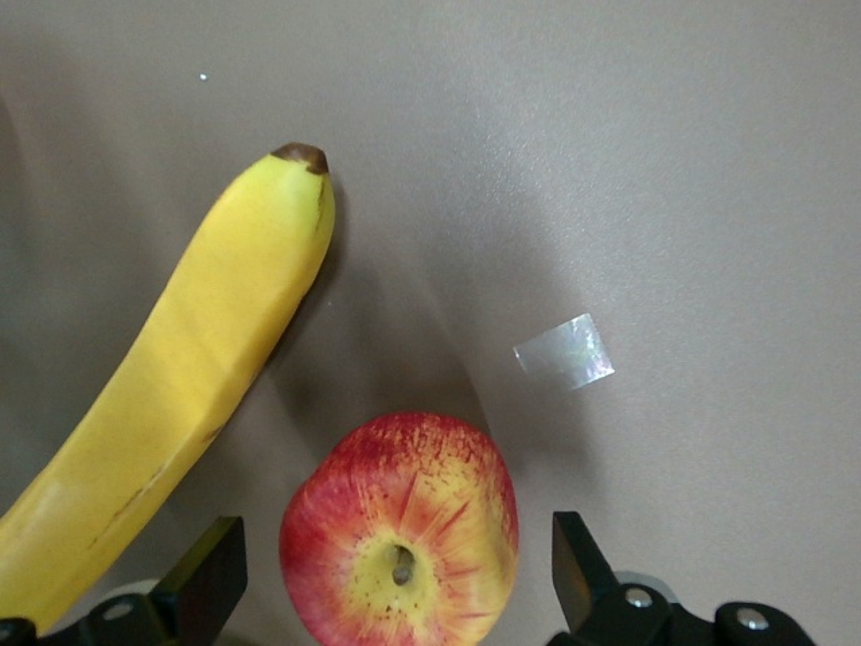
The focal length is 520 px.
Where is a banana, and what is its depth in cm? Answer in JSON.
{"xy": [244, 275], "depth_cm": 15.6}
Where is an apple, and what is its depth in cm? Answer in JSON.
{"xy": [398, 537], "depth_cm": 13.8}
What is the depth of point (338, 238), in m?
0.191
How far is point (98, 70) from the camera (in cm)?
19.1
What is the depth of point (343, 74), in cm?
18.2
